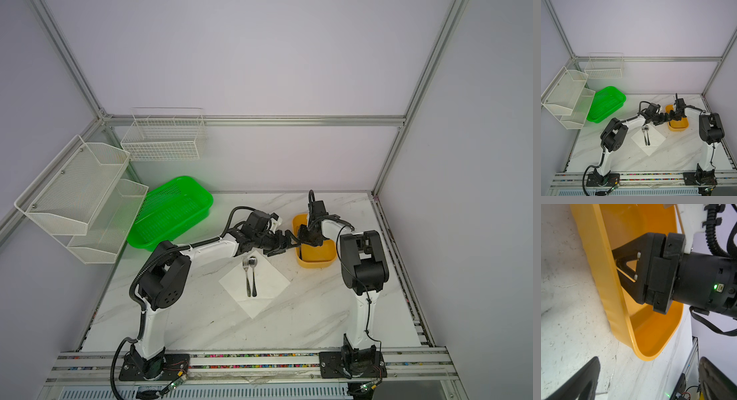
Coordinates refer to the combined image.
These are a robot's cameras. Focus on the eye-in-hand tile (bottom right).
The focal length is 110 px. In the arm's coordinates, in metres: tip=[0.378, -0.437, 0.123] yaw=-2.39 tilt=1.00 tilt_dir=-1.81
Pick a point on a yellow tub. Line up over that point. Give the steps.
Yellow tub: pixel (605, 289)
Where the gripper would land: (592, 340)
Gap right in the picture ≈ -0.002 m
Gap up in the picture ≈ 0.064 m
Picture right, in the arm's axes = (cos(yaw), sin(yaw)) = (cos(-2.39), sin(-2.39)) = (-0.731, -0.683)
Picture up, in the arm's axes = (-sin(yaw), cos(yaw)) = (0.683, -0.731)
Move = gap right × picture right + gap up × picture up = -0.002 × (-0.731, -0.683) + 0.064 × (0.683, -0.731) = (0.045, -0.045) m
New position = tip + move = (0.378, -0.437) + (0.045, -0.045) = (0.423, -0.482) m
Length of the move = √(0.045² + (-0.045)²) = 0.064 m
Lined up before the move (within 0.02 m)? 0.064 ≥ 0.02, so no
